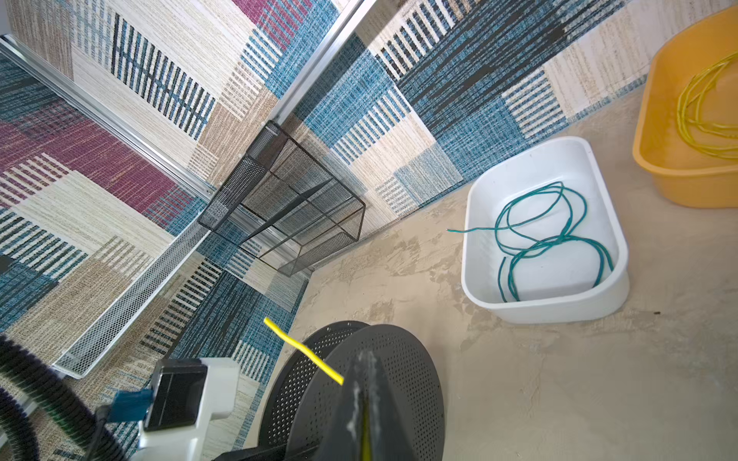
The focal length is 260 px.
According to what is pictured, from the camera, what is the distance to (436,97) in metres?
0.52

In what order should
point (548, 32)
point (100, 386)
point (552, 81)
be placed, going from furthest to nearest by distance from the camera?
point (100, 386) > point (552, 81) > point (548, 32)

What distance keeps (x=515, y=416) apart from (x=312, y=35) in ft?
2.05

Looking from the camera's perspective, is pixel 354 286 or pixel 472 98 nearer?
pixel 472 98

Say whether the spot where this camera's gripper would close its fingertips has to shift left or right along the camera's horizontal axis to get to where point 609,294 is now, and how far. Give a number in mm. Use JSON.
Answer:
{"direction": "right", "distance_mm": 225}

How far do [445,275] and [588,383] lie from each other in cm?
23.4

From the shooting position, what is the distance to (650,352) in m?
0.23

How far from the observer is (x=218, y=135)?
0.69m

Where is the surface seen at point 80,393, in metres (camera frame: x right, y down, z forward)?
(-0.571, 0.311, 0.519)

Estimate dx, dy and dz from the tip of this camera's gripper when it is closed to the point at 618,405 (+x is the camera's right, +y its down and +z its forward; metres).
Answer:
(0.223, 0.096, 0.133)

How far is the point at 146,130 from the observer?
2.371ft

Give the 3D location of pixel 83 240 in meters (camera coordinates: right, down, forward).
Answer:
(-0.656, 0.028, 0.604)

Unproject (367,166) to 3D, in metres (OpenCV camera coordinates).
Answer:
(0.005, -0.145, 0.661)

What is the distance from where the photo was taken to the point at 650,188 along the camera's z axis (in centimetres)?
30.9

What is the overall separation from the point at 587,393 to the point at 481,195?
282 millimetres

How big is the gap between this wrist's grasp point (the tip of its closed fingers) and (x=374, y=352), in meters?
0.20

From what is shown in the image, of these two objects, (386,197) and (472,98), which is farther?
(386,197)

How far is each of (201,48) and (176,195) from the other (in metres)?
0.42

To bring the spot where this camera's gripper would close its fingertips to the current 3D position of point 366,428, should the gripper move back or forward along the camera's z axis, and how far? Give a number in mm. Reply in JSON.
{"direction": "back", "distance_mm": 24}

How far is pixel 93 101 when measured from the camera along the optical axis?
0.69m

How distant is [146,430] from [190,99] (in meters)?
0.66

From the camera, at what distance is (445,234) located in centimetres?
53.1

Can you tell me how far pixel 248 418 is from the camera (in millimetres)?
699

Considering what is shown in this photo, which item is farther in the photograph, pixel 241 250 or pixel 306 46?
pixel 241 250

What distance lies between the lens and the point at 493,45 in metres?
0.45

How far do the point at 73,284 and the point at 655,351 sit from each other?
3.147ft

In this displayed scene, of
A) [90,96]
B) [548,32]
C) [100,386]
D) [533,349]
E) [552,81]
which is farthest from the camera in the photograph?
[90,96]
